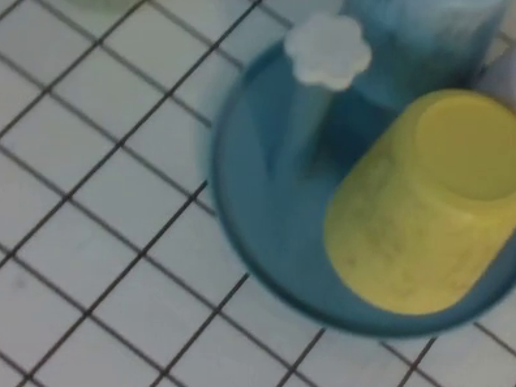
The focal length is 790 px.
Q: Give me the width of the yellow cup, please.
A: ~64 mm.
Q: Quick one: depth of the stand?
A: ~423 mm.
